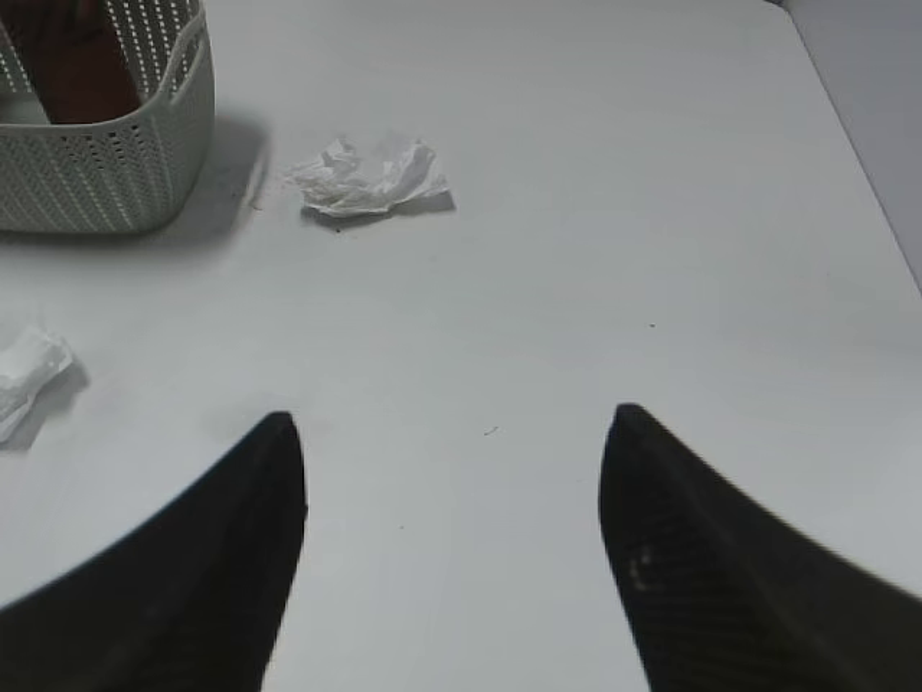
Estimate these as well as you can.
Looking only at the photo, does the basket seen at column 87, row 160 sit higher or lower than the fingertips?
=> higher
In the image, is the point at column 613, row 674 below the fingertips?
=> yes
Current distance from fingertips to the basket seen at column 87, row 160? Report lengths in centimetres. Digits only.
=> 32.4
